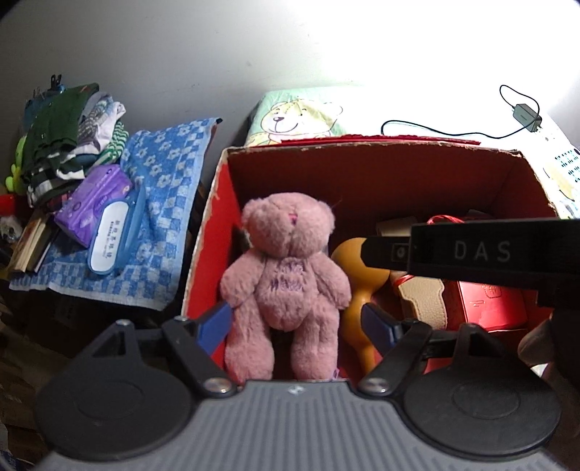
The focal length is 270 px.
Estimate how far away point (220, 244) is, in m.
0.20
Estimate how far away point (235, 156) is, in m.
0.22
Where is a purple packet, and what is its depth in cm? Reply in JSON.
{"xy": [94, 203], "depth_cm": 36.9}
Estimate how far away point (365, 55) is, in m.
0.46
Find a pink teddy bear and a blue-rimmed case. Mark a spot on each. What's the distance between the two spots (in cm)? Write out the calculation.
Pink teddy bear: at (286, 275), depth ≈ 19.3 cm
Blue-rimmed case: at (109, 236), depth ≈ 37.3 cm
Difference across the image ≈ 31.2 cm
Depth difference = 37.3 - 19.3 = 18.0 cm
Total distance = √(difference across the image² + depth difference²) = √(31.2² + 18.0²) = 36.0 cm
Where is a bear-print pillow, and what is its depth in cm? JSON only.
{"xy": [301, 116], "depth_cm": 46.4}
